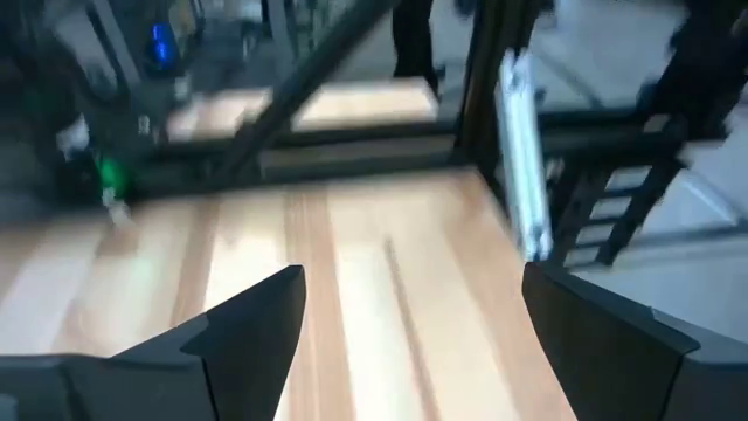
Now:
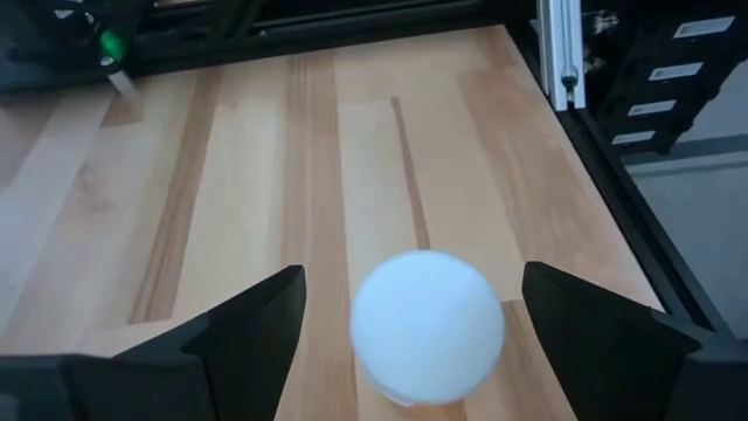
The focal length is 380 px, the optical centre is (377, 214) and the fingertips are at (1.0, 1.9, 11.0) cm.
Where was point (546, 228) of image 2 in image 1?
[532, 377]
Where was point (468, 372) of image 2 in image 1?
out of view
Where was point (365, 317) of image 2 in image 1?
out of view
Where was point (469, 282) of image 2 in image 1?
out of view
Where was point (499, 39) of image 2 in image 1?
[472, 179]
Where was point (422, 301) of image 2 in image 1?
out of view
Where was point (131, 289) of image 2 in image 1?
out of view
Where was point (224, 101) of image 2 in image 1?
[224, 235]
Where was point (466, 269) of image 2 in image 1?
out of view
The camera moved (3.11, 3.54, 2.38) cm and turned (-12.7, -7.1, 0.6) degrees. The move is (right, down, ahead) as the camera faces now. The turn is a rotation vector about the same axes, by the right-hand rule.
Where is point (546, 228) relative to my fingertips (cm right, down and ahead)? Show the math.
Same point in image 1: (532, 377)
Lens distortion: small
Corrected for the turn = (532, 377) rotated by (12.7, 7.1, -0.6) degrees = (579, 289)
Parallax in y = 289 − 228 = 61 px
Pixels from centre = 289 − 214 = 75 px
Depth = (focal length × move down − pixels from centre × move ahead) ÷ parallax = (380 × 3.54 − 75 × 2.38) ÷ 61 = (1345.2 − 178.5) ÷ 61 = 1166.7 ÷ 61 = 19.1 cm
Right of the camera = (x − centre x) × depth ÷ focal length = (546 − 377) × 19.1 ÷ 380 = 8.5 cm
Down from the camera = (y − centre y) × depth ÷ focal length = (228 − 214) × 19.1 ÷ 380 = 0.7 cm
Offset = (right, down, depth) − fingertips = (8.5, 0.7, 19.1) − (1.0, 1.9, 11.0) = (7.5, -1.2, 8.1) cm
Would the fingertips close on that exact spot? no
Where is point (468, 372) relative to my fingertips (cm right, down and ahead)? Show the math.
Same point in image 1: out of view, so can't triangulate
Depth by eye ≈ 9.8 cm
Right of the camera = (x − centre x) × depth ÷ focal length = (468 − 377) × 9.8 ÷ 380 = 2.3 cm
Down from the camera = (y − centre y) × depth ÷ focal length = (372 − 214) × 9.8 ÷ 380 = 4.1 cm
Offset = (right, down, depth) − fingertips = (2.3, 4.1, 9.8) − (1.0, 1.9, 11.0) = (1.3, 2.2, -1.2) cm
Would the fingertips close on that exact spot? maybe
